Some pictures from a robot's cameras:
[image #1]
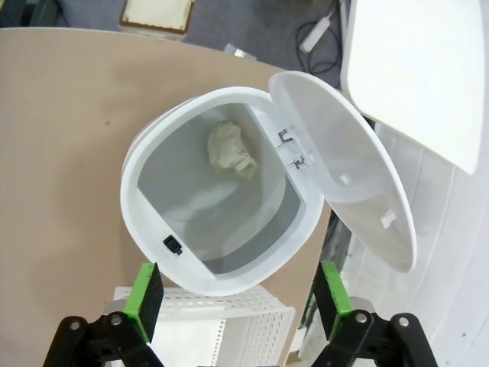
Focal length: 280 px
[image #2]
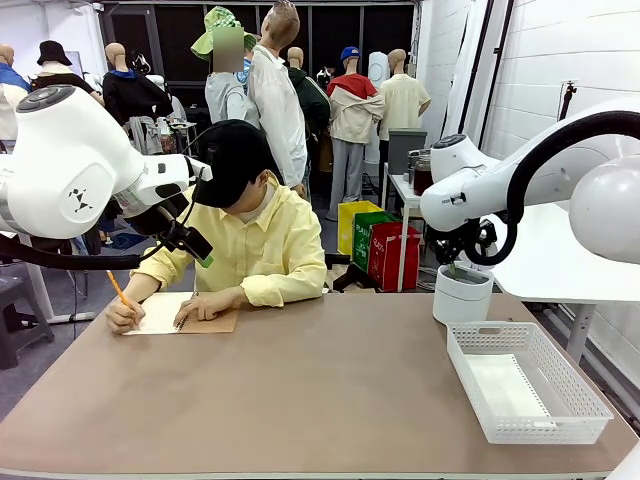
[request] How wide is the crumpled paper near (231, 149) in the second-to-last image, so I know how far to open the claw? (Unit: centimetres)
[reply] 4.0 cm
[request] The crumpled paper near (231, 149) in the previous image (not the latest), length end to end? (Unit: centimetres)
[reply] 5.8 cm
